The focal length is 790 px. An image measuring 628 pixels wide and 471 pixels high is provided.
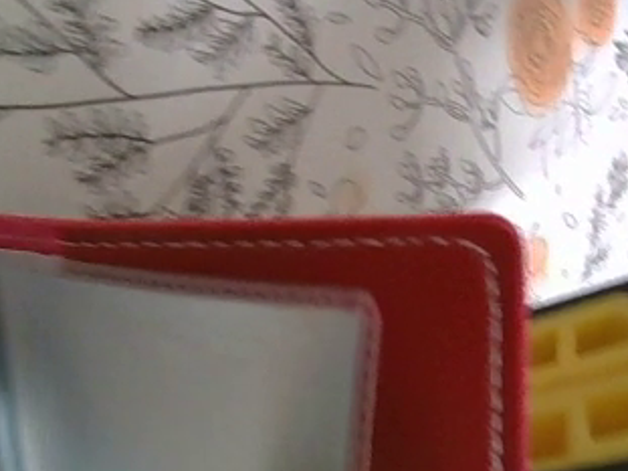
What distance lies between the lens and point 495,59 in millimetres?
218

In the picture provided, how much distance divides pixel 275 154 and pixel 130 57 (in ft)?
0.123

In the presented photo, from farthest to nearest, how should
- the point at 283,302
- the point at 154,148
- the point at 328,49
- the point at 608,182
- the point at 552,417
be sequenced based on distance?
the point at 608,182, the point at 328,49, the point at 154,148, the point at 552,417, the point at 283,302

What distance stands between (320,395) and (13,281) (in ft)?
0.163

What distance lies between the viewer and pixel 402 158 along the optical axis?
0.632 ft

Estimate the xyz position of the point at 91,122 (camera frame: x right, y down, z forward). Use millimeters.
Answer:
(-36, -18, 132)

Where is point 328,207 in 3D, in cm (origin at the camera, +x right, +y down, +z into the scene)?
(0.3, -0.6, 17.5)

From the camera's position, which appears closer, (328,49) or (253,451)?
(253,451)

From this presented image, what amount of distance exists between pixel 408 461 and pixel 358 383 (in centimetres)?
1.9

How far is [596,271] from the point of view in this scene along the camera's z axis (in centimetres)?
28.1

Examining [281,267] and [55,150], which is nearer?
[281,267]

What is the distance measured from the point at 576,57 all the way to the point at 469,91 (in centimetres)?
6.5

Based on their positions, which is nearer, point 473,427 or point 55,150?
point 473,427

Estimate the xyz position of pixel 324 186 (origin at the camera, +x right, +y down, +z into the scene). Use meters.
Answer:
(0.002, -0.010, 0.173)

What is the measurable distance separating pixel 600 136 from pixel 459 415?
0.205 m

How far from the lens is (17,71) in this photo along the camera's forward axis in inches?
4.82

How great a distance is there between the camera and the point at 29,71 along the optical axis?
12.4 centimetres

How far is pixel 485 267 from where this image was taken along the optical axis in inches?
3.41

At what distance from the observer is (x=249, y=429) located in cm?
9.3

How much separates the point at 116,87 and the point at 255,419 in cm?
6.8

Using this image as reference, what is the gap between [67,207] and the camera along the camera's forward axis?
130mm

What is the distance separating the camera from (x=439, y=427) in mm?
94

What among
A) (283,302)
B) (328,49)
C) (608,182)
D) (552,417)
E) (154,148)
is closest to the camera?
(283,302)
